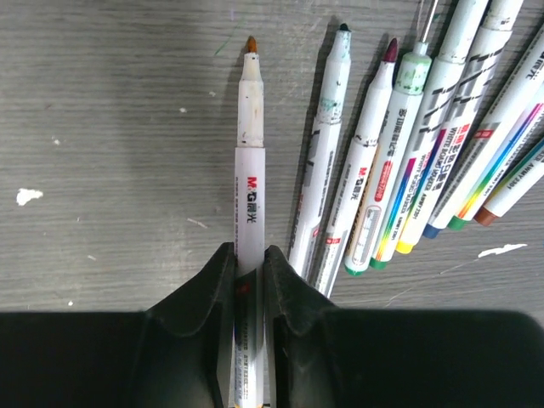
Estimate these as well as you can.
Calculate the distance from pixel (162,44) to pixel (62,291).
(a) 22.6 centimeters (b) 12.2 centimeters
(b)
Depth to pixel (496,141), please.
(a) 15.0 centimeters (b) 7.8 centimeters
(a)
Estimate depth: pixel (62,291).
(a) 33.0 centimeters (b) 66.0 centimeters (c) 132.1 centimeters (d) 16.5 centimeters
(d)
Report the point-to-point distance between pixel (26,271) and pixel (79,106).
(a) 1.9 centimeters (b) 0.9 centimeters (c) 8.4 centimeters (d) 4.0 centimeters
(c)
